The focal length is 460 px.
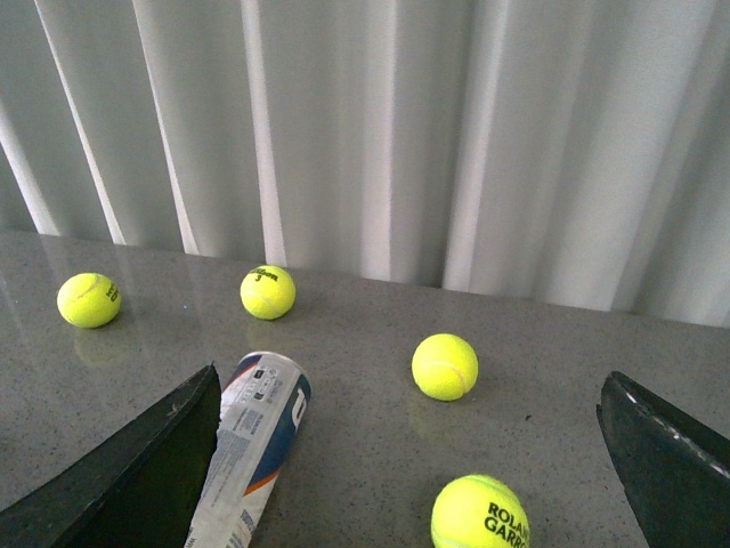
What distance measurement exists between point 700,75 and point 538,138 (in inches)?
6.77

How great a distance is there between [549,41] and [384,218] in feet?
0.932

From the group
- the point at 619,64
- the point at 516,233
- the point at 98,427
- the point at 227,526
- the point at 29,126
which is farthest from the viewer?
the point at 29,126

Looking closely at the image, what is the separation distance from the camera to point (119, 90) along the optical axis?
2.137 feet

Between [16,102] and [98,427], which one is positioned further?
[16,102]

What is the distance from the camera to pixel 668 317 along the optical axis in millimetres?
645

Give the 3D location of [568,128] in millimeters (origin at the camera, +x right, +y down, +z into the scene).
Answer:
(248, -185, 553)

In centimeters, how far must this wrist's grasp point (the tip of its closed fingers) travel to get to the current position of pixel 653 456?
4.9

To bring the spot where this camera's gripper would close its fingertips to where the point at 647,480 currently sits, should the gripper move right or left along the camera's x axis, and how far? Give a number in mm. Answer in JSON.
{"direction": "right", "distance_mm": 45}

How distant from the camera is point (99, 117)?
0.659m

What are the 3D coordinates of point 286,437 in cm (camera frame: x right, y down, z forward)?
(-6.5, 13.1, 37.6)

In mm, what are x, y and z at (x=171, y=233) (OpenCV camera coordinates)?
(-330, -78, 770)

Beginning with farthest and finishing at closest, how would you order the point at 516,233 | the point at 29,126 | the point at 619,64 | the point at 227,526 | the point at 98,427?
the point at 29,126
the point at 516,233
the point at 619,64
the point at 98,427
the point at 227,526

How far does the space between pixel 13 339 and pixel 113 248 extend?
9.39 inches

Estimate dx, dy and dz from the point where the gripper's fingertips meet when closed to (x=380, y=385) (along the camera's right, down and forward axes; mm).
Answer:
(8, 92, 392)

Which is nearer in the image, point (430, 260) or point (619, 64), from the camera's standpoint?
point (619, 64)

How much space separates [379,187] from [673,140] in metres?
0.357

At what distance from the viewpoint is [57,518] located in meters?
0.060

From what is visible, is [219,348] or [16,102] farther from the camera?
[16,102]

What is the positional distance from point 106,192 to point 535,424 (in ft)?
2.269

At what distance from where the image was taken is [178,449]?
0.082 metres

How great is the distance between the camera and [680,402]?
481 mm

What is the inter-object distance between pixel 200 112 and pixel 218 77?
0.055 meters

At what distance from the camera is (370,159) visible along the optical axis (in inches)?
23.96

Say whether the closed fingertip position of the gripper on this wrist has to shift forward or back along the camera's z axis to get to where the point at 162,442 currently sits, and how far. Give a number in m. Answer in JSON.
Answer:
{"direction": "back", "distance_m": 0.023}

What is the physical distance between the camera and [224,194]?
0.712 meters

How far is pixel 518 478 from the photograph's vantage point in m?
0.397
